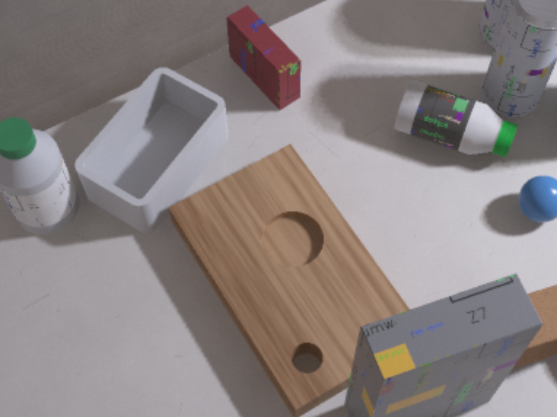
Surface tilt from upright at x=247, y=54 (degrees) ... 0
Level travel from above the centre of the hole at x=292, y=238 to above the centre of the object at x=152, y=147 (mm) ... 147
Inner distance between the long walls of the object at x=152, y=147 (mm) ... 62
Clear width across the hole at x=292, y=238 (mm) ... 51
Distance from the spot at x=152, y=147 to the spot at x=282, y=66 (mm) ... 136
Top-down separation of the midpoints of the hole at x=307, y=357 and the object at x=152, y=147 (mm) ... 229
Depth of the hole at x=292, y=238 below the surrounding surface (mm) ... 8
